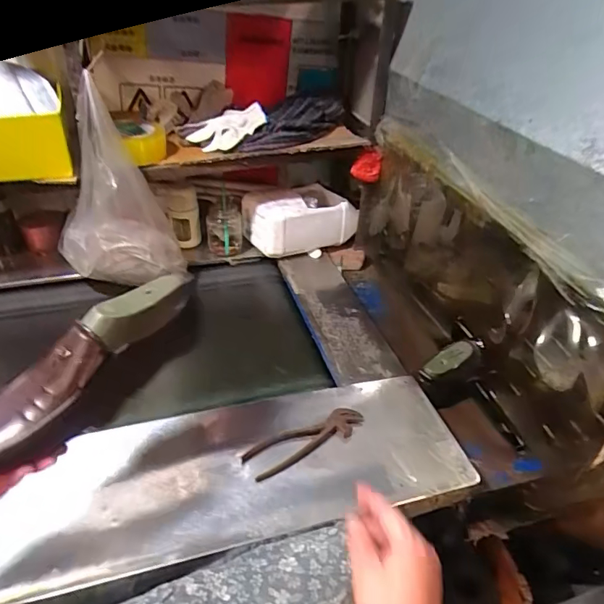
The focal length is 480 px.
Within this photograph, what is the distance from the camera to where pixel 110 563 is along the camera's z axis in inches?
22.64

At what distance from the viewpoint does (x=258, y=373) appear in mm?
873

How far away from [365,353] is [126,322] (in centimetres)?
51.1

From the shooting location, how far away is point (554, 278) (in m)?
0.660

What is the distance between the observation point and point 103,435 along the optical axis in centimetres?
70.2

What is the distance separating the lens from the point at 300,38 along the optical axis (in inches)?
42.90

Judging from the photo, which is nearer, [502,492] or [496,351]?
[502,492]

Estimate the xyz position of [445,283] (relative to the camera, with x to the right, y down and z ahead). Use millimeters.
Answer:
(346, -44, 1145)

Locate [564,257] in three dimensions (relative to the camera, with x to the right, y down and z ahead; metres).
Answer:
(0.365, -0.062, 0.662)

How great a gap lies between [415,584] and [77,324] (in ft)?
1.322

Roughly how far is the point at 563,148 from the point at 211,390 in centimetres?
64.8

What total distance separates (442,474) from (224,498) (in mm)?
316

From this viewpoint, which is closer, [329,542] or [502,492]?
[329,542]

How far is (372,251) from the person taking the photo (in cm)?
126.0

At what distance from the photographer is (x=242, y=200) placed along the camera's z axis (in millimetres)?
1210

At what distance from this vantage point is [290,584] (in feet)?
1.737

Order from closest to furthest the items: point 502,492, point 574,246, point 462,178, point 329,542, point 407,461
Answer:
point 329,542, point 574,246, point 407,461, point 502,492, point 462,178

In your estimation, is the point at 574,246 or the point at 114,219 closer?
the point at 574,246

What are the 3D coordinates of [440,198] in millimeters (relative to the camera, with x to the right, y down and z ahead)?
(298, -222, 1023)

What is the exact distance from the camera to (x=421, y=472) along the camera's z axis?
0.700 metres

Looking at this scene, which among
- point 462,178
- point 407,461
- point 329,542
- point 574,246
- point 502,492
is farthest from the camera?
point 462,178

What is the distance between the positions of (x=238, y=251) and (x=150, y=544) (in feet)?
2.404

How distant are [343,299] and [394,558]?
2.337 ft
